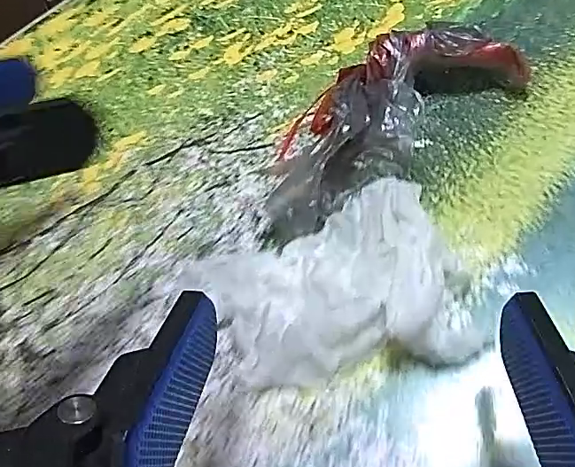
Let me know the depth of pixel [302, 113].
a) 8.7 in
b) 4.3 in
a) 8.7 in

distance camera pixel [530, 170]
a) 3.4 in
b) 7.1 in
b) 7.1 in

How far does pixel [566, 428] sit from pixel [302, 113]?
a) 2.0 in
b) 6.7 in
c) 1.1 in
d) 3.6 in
b) 6.7 in

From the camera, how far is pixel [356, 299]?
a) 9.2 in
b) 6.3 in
b) 6.3 in

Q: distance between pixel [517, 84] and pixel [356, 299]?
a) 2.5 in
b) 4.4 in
b) 4.4 in

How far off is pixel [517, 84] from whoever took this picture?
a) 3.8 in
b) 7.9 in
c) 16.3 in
b) 7.9 in

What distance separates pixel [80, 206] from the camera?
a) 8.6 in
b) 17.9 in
a) 8.6 in

